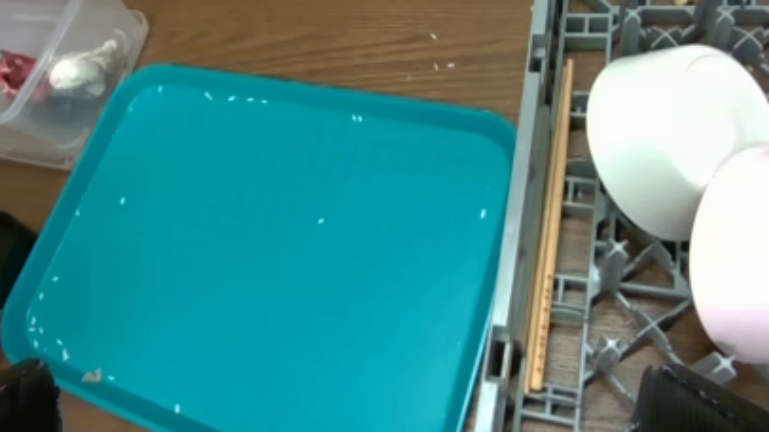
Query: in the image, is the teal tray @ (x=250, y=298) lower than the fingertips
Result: No.
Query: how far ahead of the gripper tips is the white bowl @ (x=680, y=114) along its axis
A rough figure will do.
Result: About 9 inches along the axis.
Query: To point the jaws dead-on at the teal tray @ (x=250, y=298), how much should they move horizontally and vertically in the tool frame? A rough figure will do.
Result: It's 3 inches left and 9 inches down in the gripper's frame.
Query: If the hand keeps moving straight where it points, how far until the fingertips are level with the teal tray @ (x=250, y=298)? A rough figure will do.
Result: It's 13 inches.
